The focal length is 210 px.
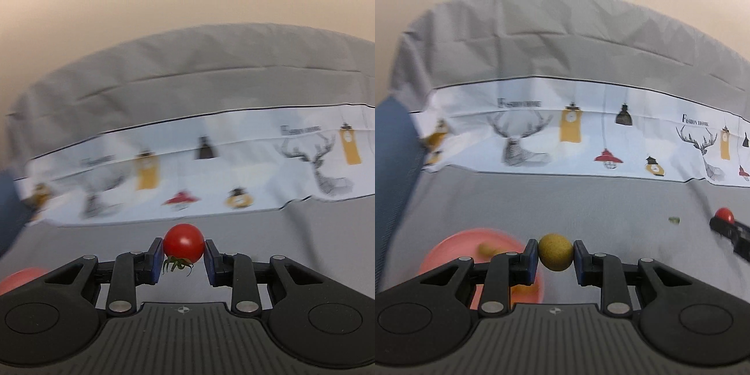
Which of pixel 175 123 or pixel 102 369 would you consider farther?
pixel 175 123

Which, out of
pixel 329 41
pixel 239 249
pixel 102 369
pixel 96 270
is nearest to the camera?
pixel 102 369

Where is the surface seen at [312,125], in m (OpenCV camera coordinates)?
(0.367, -0.184, 0.541)

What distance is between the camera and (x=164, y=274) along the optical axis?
345 millimetres

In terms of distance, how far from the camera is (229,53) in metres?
0.525

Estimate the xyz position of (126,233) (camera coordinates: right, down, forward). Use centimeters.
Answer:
(-13.5, 10.1, 45.4)

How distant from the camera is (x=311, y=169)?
0.481 meters

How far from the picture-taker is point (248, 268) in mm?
84

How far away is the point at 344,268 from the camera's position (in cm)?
26.2

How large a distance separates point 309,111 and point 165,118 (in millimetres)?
428

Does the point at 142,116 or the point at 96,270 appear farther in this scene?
the point at 142,116

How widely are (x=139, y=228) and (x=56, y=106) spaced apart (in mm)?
473

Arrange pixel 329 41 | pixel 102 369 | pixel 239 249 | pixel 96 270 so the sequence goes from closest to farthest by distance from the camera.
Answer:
pixel 102 369 < pixel 96 270 < pixel 239 249 < pixel 329 41

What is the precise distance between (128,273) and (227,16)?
782 millimetres

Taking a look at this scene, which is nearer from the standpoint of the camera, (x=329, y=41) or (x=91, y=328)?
(x=91, y=328)

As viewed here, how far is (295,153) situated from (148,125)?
1.359 ft

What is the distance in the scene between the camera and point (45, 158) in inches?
23.20

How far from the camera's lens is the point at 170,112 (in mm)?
570

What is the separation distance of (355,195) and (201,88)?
493 millimetres

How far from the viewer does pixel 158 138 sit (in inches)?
23.16

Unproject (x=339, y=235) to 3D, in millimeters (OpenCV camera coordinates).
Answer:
(283, 87, 322)

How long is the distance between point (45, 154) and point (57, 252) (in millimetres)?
344

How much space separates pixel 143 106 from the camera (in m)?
0.561
